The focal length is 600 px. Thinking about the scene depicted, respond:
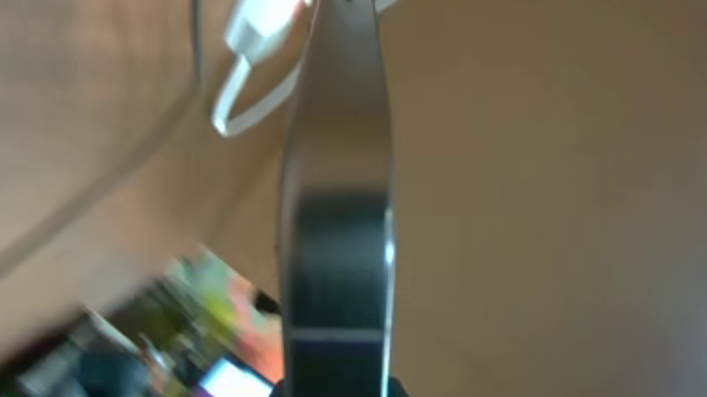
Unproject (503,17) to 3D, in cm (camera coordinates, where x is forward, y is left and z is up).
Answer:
(86.0, -21.4, 25.9)

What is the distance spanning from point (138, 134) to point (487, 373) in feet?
2.50

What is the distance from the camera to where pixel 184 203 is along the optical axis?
684 millimetres

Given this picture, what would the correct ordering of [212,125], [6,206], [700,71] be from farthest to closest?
[700,71]
[212,125]
[6,206]

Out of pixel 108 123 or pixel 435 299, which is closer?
pixel 108 123

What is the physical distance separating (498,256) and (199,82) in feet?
2.04

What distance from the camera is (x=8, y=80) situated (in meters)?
0.25

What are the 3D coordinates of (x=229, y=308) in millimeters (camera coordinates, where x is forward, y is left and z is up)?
(2482, 516, -456)

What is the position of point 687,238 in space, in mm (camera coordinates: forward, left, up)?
(887, -489, -58)

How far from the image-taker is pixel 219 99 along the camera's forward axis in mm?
500

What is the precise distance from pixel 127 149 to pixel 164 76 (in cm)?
6.7

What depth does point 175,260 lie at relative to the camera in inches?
35.85

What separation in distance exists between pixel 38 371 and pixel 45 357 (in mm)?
22

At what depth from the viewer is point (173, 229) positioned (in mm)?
734

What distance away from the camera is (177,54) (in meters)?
0.38

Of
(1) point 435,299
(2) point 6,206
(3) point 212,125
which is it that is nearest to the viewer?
(2) point 6,206

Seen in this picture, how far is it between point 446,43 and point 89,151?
62.4 centimetres

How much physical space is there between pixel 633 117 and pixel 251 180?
57.8cm

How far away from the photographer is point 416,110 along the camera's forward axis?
910mm

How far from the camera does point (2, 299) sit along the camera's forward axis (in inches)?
16.63

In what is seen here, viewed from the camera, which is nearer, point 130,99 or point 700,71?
point 130,99

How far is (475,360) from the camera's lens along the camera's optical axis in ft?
3.25

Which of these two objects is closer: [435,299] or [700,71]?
[700,71]
